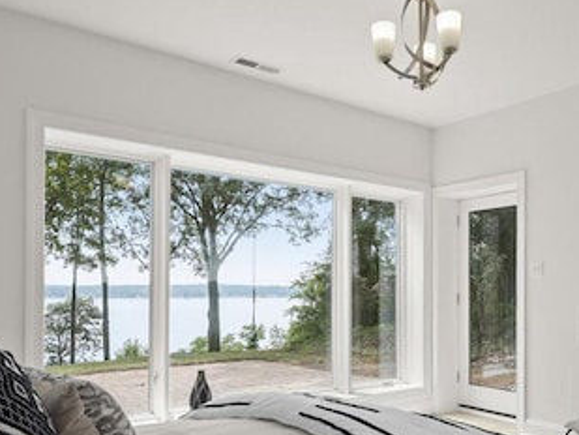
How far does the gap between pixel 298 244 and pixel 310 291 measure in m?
0.40

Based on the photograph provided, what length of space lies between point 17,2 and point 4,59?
0.30 m

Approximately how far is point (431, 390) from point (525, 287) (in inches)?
55.0

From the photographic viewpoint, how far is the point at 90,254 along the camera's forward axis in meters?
4.06

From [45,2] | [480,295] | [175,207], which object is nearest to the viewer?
[45,2]

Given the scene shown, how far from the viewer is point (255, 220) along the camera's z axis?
4.78 metres

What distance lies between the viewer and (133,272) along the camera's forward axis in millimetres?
4189

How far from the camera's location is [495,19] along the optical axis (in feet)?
11.0

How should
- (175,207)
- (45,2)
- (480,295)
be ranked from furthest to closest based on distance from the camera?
(480,295), (175,207), (45,2)

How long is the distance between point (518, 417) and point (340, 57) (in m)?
2.99

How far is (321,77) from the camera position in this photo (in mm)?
4378

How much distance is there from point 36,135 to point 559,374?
373cm

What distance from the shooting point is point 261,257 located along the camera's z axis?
188 inches

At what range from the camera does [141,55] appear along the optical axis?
4042 millimetres

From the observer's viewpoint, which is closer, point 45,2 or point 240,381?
point 45,2

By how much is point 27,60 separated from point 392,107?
2.56 meters

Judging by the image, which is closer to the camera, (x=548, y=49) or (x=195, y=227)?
(x=548, y=49)

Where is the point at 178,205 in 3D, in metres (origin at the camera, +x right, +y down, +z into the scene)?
(-0.74, -0.07, 4.42)

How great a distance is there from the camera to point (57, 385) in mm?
1583

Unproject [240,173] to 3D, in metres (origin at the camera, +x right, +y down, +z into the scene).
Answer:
(-0.33, -0.31, 4.67)

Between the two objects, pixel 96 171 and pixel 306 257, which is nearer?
pixel 96 171

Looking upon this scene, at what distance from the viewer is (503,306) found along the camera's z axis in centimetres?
497

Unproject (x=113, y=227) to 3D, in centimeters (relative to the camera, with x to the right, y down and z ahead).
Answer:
(-110, 9, 415)
